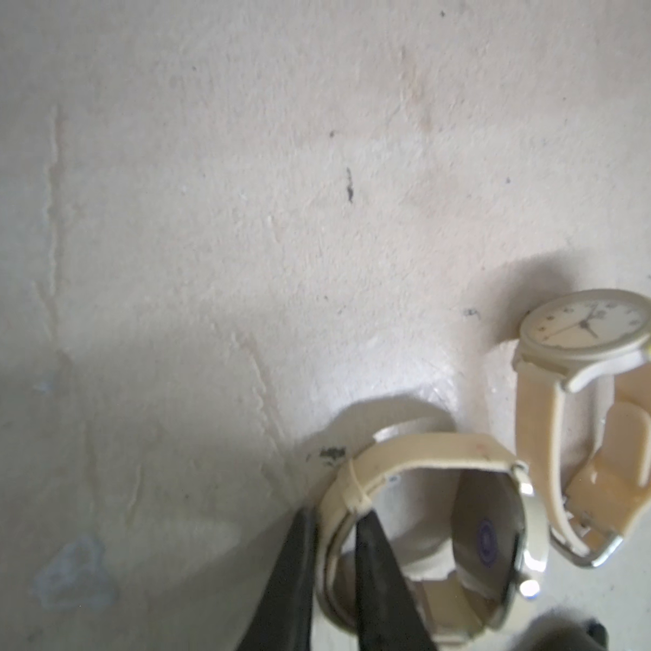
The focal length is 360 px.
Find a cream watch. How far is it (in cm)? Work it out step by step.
Pixel: (595, 333)
Edge pixels: (583, 566), (593, 290)
Size in pixels = √((593 − 583)² + (566 − 290)²) = 276 px
Physical size ≈ 7.3 cm
Distance = focal length × physical size / size in pixels = 360 × 7.3 / 276 = 9.5 cm
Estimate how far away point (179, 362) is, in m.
0.08
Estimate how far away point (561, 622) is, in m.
0.12
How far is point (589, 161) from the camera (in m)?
0.11
